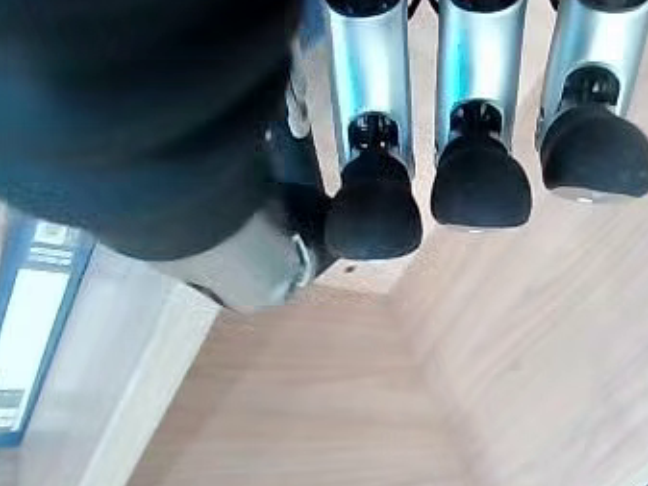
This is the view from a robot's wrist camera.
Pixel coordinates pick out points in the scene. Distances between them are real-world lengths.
Measured point to point, point [418, 350] and point [216, 131] are 0.598 m apart.
Measured from the camera, point [216, 131] is 0.074 m away.
The camera sees point [418, 350] at a depth of 0.647 m.
